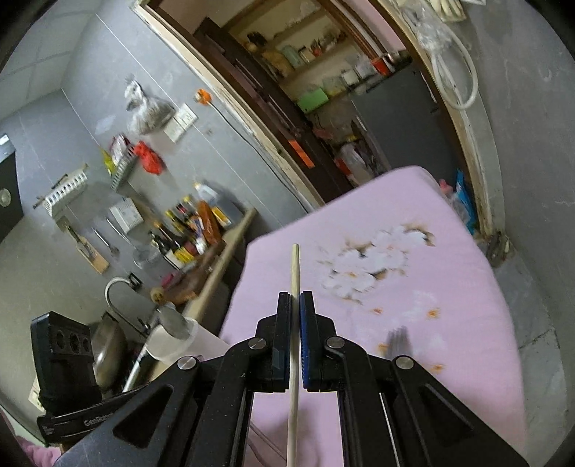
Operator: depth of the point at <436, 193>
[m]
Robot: 0.317
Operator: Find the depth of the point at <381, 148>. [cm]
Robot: 103.8
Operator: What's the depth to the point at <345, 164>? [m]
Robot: 1.635
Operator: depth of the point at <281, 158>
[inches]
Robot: 32.9
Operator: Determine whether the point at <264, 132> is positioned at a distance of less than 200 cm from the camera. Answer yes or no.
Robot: Yes.
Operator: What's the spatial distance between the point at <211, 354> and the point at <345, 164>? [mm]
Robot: 1638
